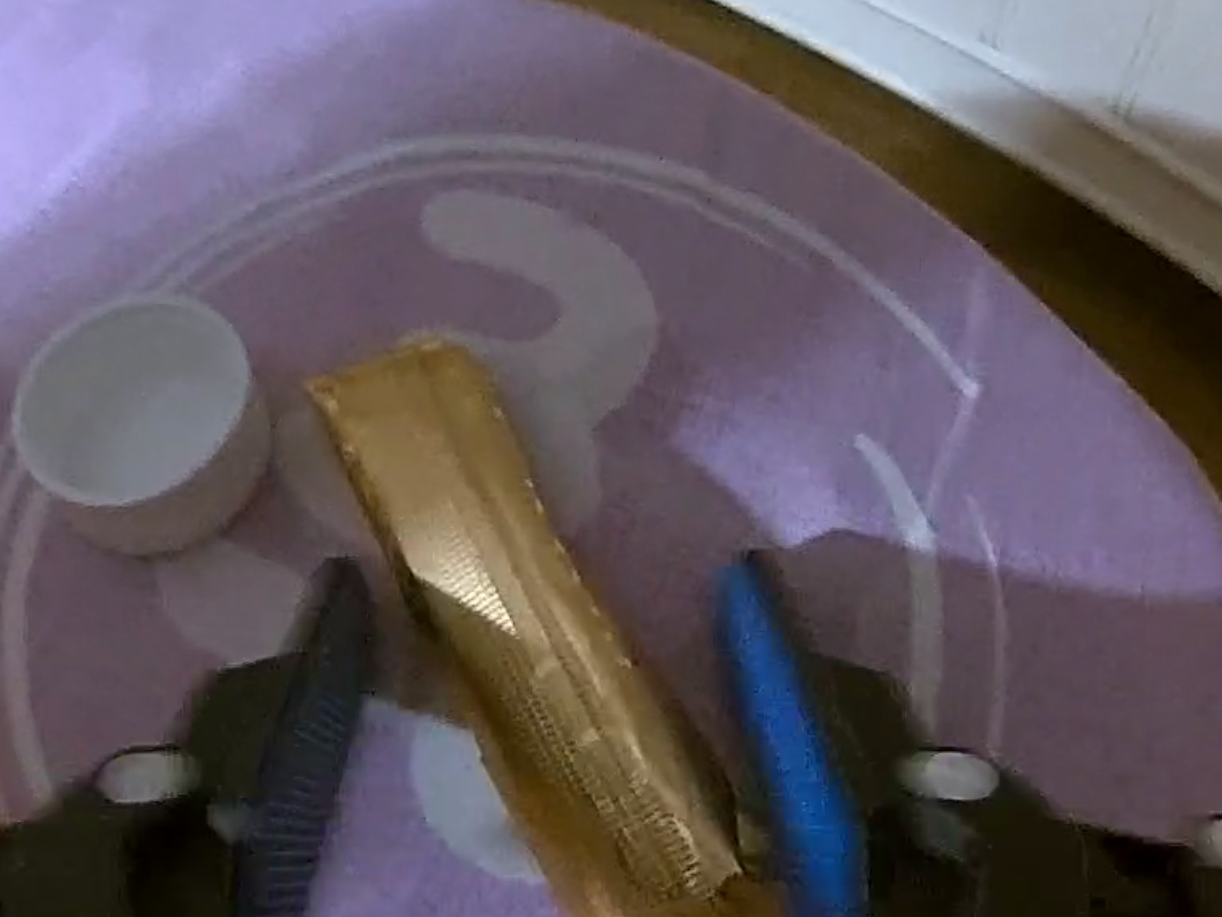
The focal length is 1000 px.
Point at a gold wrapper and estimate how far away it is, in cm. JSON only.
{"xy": [619, 800], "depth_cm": 9.9}
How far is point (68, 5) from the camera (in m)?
0.20
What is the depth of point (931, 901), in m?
0.07
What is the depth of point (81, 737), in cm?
11.0
